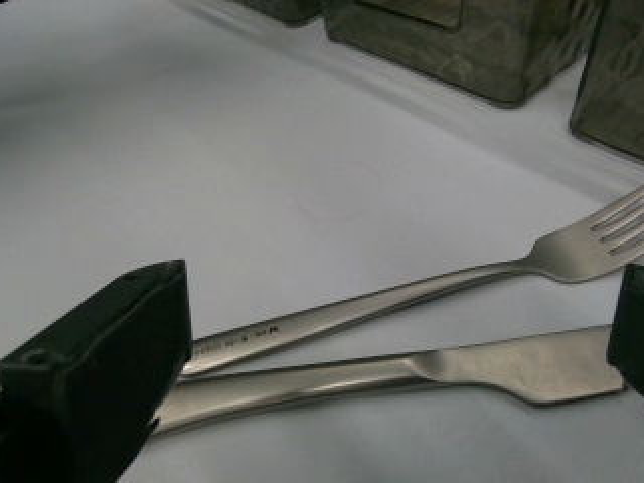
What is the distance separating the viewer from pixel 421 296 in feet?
0.500

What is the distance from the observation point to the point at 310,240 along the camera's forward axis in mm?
182

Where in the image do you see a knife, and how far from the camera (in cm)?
(451, 373), 13.2 cm

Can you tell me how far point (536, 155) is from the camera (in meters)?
0.188

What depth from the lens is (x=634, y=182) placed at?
6.65 inches

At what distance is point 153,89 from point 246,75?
0.062 meters

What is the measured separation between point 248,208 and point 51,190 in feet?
0.377

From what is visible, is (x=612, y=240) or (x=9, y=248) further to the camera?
(x=9, y=248)

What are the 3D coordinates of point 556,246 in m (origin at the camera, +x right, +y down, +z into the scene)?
(0.087, 0.002, 0.155)

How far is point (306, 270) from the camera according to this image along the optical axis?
6.76 inches

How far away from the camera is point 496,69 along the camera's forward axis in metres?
0.205

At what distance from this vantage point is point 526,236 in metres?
0.162

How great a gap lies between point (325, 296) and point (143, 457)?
0.076 metres

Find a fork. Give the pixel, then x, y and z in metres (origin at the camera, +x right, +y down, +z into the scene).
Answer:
(490, 276), at (0.060, 0.013, 0.152)

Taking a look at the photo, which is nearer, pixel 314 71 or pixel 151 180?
pixel 151 180

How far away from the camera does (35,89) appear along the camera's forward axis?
0.321 m

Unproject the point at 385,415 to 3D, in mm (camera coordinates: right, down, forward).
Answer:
(19, 52, 131)

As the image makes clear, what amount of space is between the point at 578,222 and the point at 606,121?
0.053 meters
